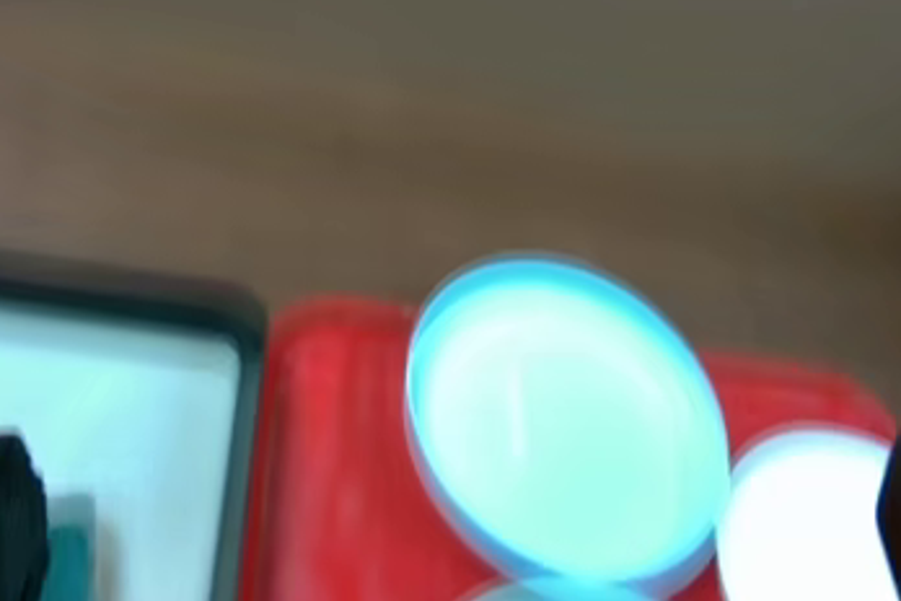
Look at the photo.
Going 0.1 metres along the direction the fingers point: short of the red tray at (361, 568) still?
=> yes
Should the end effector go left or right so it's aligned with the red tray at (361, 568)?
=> left
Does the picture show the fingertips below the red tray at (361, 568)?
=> no
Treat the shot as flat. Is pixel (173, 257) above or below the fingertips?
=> above
